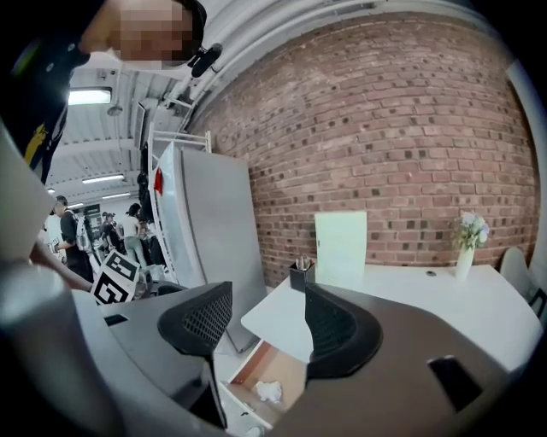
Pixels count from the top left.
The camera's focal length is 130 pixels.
**If I'm looking through this camera, how far away is point (364,190)? Answer in centimetres. A rough figure will do. Spell it out.**
Fifty-seven centimetres

**If I'm looking through this camera, how far away is point (167,267)? Answer in centimetres. A rough figure will do. Spell it out.**
Eighty-nine centimetres

**If I'm looking through this camera, how far away is point (370,253)? Answer in centimetres. A rough figure will do. Spell it out.**
Sixty centimetres

